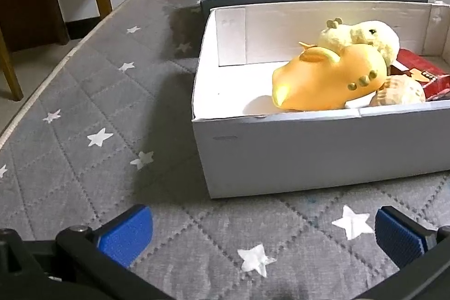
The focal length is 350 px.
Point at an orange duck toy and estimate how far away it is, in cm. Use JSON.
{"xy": [321, 79], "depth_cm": 25.8}
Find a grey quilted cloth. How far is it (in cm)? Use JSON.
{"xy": [59, 179], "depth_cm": 24.6}
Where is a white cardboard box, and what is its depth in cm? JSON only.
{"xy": [257, 148], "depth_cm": 19.8}
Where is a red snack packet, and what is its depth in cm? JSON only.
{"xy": [436, 83], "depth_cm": 28.5}
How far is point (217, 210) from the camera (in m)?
0.221
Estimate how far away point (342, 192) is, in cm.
22.7
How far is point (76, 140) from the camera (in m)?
0.285
